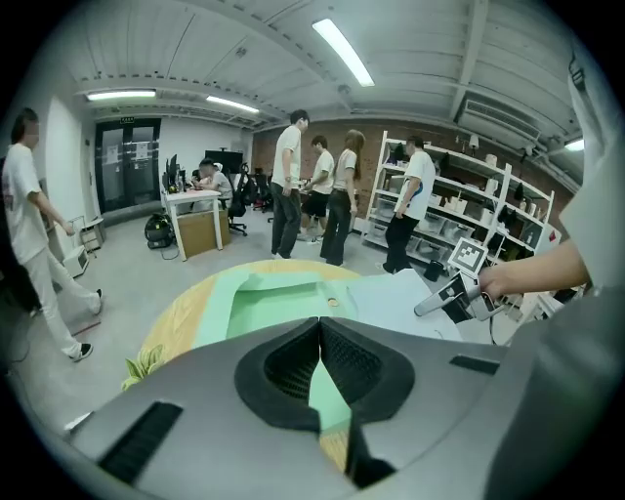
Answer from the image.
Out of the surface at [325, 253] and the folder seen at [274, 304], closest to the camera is the folder seen at [274, 304].
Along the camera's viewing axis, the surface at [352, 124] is 8.7 feet out.
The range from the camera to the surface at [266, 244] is 7.1 feet.
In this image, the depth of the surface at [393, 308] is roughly 1.0 feet.
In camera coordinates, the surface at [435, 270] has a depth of 5.9 feet.
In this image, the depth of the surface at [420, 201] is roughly 4.1 feet.
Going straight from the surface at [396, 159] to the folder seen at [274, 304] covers 8.8 feet.
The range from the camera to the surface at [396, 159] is 6.5 feet.
